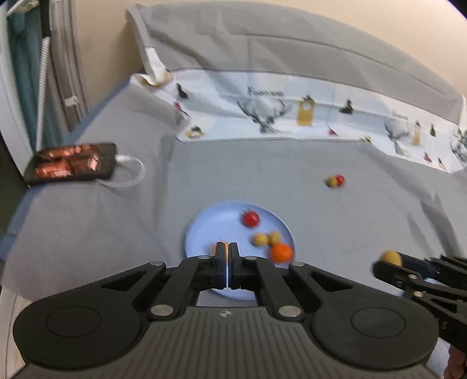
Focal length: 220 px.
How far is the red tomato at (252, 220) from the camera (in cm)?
41.8
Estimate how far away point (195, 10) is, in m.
0.493
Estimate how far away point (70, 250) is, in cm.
20.1
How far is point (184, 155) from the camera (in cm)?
56.6
